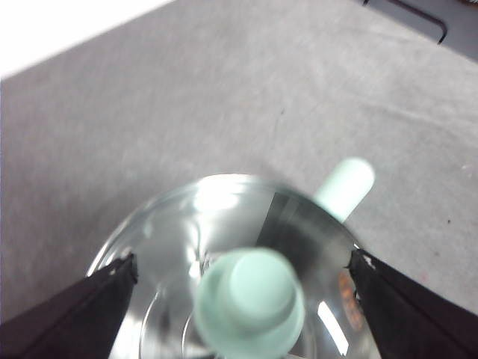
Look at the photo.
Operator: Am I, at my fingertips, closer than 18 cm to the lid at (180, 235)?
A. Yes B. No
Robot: A
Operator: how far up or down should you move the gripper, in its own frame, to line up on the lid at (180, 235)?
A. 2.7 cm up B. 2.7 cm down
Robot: B
